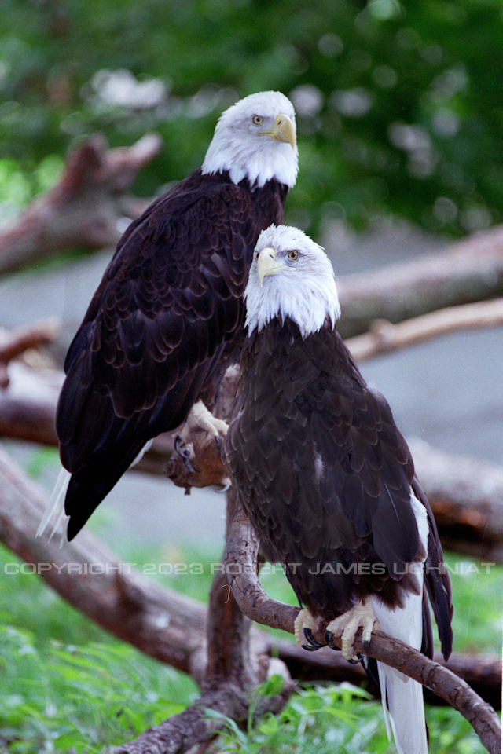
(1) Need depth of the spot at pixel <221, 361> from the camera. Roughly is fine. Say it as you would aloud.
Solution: One hundred seventy-four centimetres.
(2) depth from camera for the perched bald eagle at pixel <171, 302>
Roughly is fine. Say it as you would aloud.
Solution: One hundred seventy-one centimetres.
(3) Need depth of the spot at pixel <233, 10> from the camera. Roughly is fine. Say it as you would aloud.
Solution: Two hundred thirteen centimetres.
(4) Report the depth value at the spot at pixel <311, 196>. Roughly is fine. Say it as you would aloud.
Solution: Two hundred three centimetres.
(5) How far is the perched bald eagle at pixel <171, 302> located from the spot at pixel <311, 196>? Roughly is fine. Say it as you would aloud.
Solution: Forty-four centimetres.
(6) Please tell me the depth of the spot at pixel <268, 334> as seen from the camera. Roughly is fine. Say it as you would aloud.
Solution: One hundred fifty-three centimetres.
